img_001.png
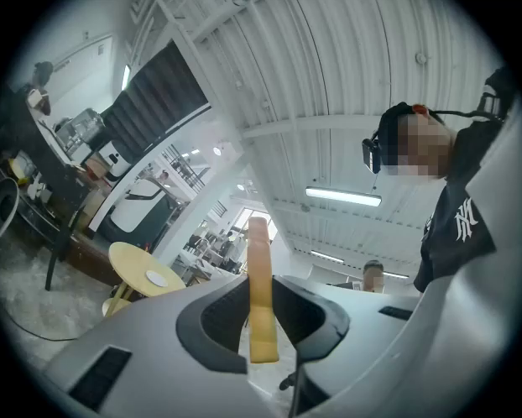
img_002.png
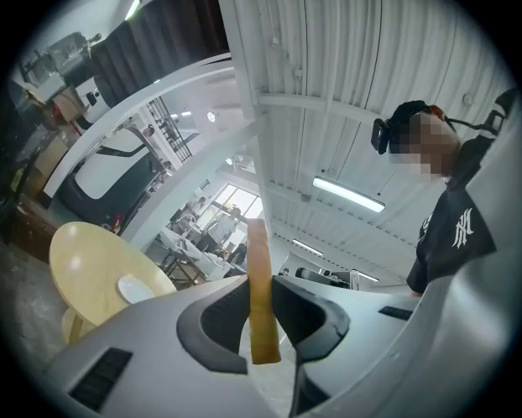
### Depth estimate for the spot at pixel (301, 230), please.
The camera is 4.0 m from the spot at pixel (301, 230).

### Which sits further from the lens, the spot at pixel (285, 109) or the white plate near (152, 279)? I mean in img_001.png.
The farther one is the spot at pixel (285, 109).

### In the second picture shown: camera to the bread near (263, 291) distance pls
0.1 m or so.

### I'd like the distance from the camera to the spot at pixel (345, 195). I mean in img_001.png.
It's roughly 1.6 m from the lens.

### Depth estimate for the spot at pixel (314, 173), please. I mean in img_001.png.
Estimated at 2.0 m.

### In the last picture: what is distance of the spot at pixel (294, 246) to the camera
Somewhere near 4.4 m.

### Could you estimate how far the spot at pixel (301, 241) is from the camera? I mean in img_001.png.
Maybe 4.1 m.

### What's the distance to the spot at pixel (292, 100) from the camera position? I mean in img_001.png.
That's 1.2 m.

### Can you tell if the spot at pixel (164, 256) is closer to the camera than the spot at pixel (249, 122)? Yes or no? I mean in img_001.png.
Yes.

